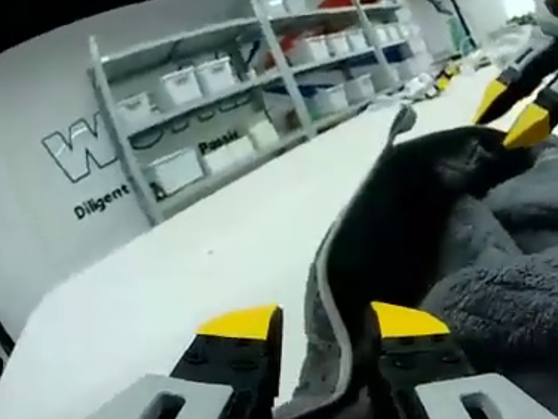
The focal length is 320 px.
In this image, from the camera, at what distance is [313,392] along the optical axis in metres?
0.138

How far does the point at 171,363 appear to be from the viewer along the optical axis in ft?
0.861

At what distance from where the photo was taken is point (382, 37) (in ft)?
11.005

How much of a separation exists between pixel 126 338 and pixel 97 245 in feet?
7.780

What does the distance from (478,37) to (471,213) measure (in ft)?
19.273

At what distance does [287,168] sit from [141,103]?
1690mm

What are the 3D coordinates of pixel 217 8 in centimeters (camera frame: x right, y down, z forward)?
(-73.9, -214.1, 287.4)

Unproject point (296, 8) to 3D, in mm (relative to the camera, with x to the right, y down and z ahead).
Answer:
(126, -2022, 2718)

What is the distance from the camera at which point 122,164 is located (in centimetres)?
242.7

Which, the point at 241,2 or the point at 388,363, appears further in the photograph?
the point at 241,2

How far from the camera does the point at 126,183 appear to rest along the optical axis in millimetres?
2456

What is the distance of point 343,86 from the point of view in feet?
10.226

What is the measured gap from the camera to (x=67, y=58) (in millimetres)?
2084

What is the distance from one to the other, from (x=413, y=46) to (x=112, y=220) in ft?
15.239

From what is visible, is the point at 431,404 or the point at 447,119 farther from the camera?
the point at 447,119

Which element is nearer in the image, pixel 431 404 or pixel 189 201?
pixel 431 404

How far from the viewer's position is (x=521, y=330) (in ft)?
0.275
